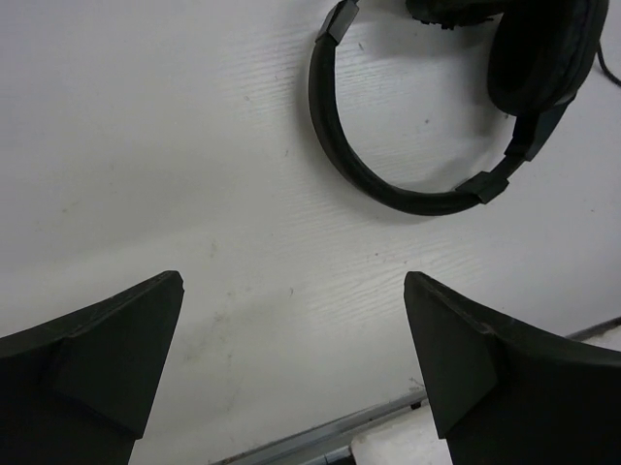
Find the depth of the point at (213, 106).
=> 25.1 cm
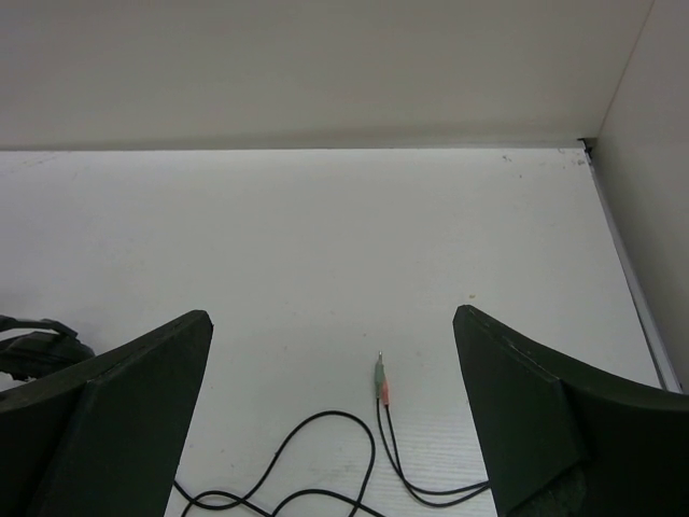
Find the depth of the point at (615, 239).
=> 51.8 cm
